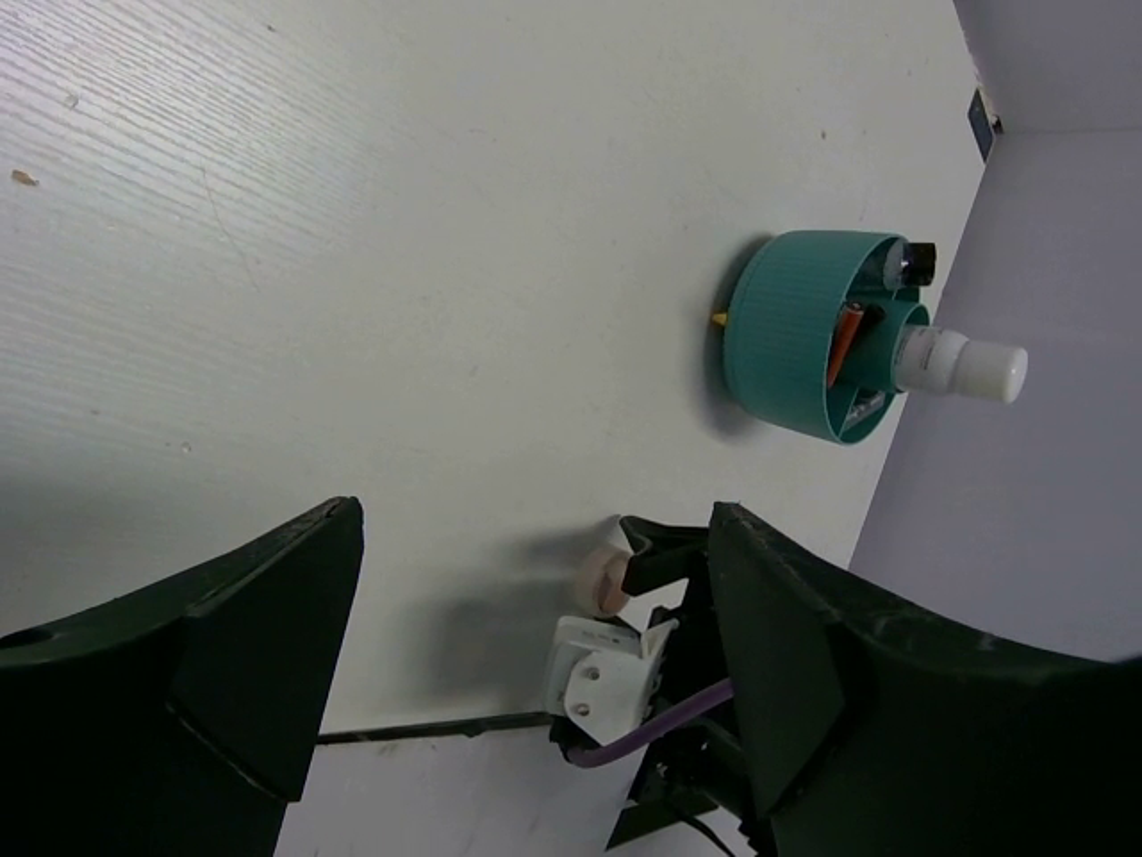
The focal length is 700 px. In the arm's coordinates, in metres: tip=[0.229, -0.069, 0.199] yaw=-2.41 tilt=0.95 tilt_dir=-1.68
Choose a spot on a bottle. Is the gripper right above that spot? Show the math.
Bottle: at (941, 361)
Going straight down, the gripper lands at: (203, 376)
Offset right in the image ≈ 0.383 m
Offset up in the image ≈ -0.028 m (measured parallel to the ground, though from here the point appears above the landing spot)
Image right, in the arm's axes = (cos(yaw), sin(yaw)) = (cos(-2.41), sin(-2.41)) = (-0.744, -0.668)
Image up, in the arm's axes = (-sin(yaw), cos(yaw)) = (0.668, -0.744)
Move = offset right × image right + offset up × image up = 0.383 × (-0.744, -0.668) + (-0.028) × (0.668, -0.744) = (-0.304, -0.235) m
New position = tip + move = (0.229, -0.069) + (-0.304, -0.235) = (-0.075, -0.304) m
Length of the move = √((-0.304)² + (-0.235)²) = 0.384 m
Lined up (within 0.02 m)? 0.384 ≥ 0.02, so no
